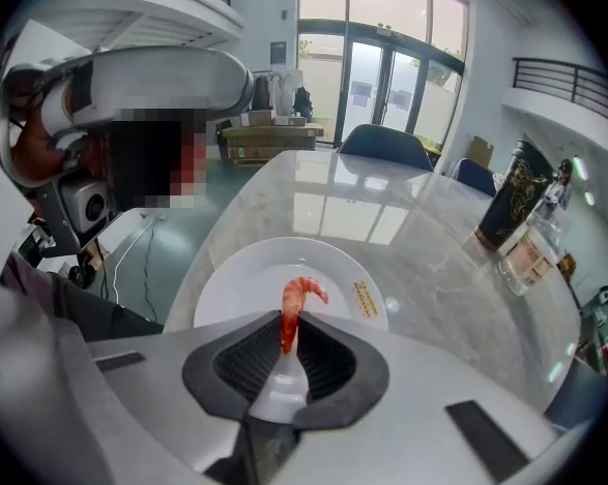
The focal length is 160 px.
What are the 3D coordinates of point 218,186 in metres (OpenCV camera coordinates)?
(-1.245, -0.815, 1.996)

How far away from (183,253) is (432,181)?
1.766 meters

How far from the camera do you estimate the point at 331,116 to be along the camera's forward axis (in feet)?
9.131

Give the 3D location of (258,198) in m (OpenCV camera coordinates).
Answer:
(-0.077, -0.075, 0.250)

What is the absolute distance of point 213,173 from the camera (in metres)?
2.290

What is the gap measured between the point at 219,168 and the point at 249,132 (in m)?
0.985

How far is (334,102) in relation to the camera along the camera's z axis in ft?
8.424

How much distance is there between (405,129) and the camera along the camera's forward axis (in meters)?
2.711

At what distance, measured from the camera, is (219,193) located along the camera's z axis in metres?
1.891

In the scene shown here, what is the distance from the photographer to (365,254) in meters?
0.178

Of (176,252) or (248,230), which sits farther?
(176,252)

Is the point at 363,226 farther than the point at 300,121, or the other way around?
the point at 300,121

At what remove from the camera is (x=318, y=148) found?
3.149 meters

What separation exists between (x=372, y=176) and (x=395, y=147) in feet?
0.826

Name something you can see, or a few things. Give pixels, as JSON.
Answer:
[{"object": "plate", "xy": [233, 288]}]

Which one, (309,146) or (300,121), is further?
(309,146)

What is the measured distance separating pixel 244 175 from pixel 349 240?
2.497m

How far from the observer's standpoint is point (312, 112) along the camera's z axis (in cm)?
262.4
